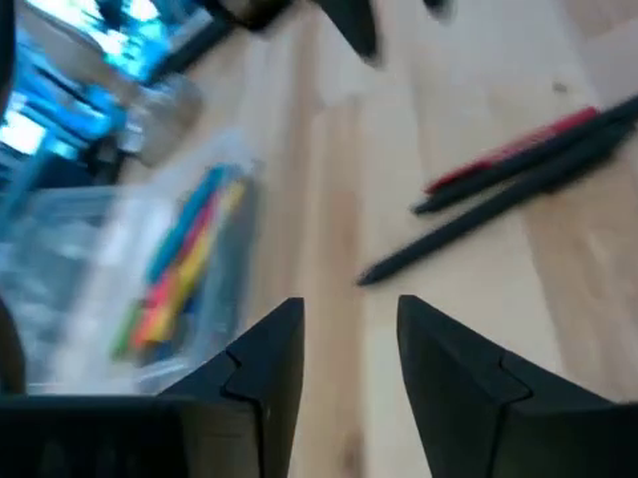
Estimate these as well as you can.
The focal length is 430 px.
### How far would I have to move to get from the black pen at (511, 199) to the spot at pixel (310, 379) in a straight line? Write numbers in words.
thirteen centimetres

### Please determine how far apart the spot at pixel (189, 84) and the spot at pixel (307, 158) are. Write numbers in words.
thirty centimetres

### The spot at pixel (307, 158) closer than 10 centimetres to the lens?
no

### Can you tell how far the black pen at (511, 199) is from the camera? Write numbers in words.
twenty centimetres

